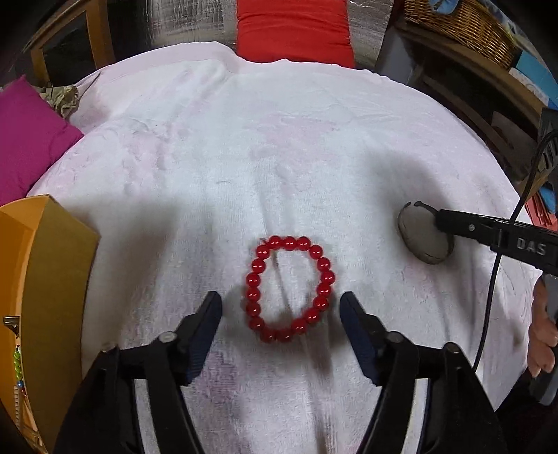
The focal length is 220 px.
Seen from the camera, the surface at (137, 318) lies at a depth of 0.112 m.
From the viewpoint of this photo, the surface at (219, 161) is 0.182 m away.
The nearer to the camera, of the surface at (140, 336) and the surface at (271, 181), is the surface at (140, 336).
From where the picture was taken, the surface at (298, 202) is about 0.163 m away.
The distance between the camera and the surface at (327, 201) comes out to 0.164 m.
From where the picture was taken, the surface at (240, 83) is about 0.298 m away.
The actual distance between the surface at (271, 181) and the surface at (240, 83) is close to 0.265 m.
